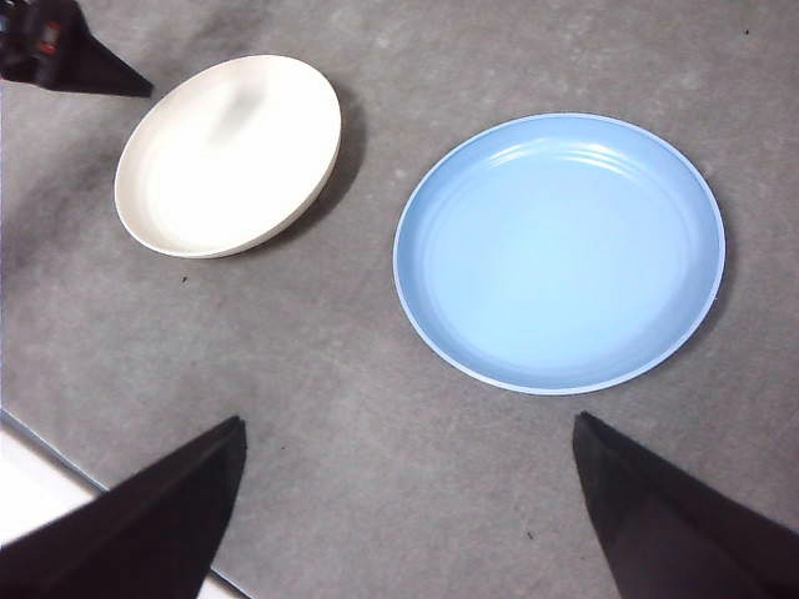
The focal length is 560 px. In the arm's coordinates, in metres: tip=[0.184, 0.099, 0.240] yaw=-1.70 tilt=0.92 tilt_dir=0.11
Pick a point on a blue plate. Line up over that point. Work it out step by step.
Blue plate: pixel (558, 243)
Where the gripper would land: (526, 542)
Offset right in the picture ~ 0.040 m
Offset up in the picture ~ 0.180 m
Picture right, in the arm's axes = (cos(yaw), sin(yaw)) = (cos(-1.70), sin(-1.70)) = (-0.129, -0.992)
Picture up, in the arm's axes = (-sin(yaw), cos(yaw)) = (0.992, -0.129)
Move = offset right * picture right + offset up * picture up = 0.040 * (-0.129, -0.992) + 0.180 * (0.992, -0.129) = (0.173, -0.063) m
Target = tip + move = (0.184, 0.099) + (0.173, -0.063) = (0.357, 0.036) m
Length of the move = sqrt(0.173**2 + (-0.063)**2) = 0.184 m
Lined up already (within 0.02 m)? 0.184 >= 0.02, so no
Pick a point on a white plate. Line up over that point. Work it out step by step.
White plate: pixel (231, 156)
Where the gripper would land: (526, 542)
Offset right in the picture ~ -0.213 m
Offset up in the picture ~ 0.302 m
Picture right, in the arm's axes = (cos(yaw), sin(yaw)) = (cos(-1.70), sin(-1.70)) = (-0.129, -0.992)
Picture up, in the arm's axes = (-sin(yaw), cos(yaw)) = (0.992, -0.129)
Move = offset right * picture right + offset up * picture up = -0.213 * (-0.129, -0.992) + 0.302 * (0.992, -0.129) = (0.327, 0.172) m
Target = tip + move = (0.184, 0.099) + (0.327, 0.172) = (0.511, 0.271) m
Length of the move = sqrt(0.327**2 + 0.172**2) = 0.369 m
Lined up already (within 0.02 m)? 0.369 >= 0.02, so no
